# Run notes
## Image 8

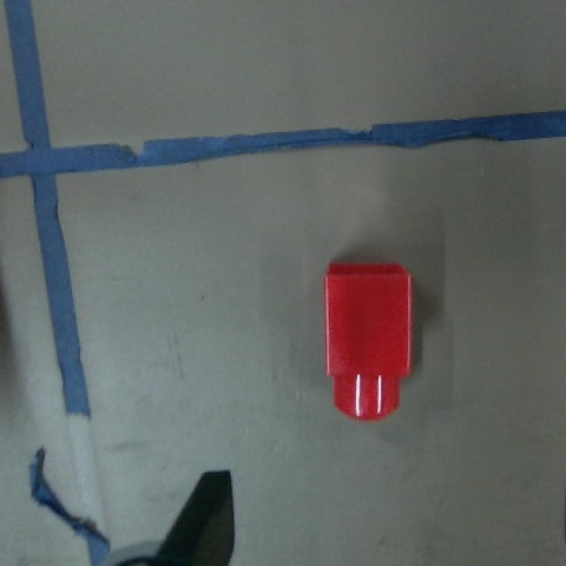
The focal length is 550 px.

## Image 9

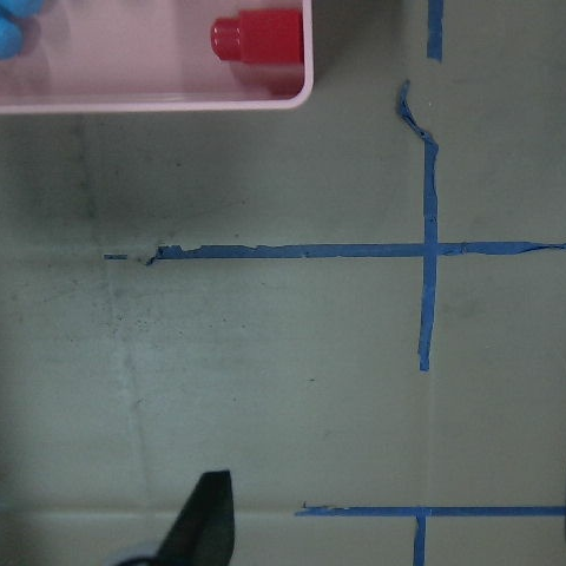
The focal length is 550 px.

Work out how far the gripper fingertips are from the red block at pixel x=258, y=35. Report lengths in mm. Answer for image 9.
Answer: 295 millimeters
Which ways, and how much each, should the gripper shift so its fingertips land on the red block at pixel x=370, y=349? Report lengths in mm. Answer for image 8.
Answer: 7 millimeters left, then 30 millimeters up, then 39 millimeters forward
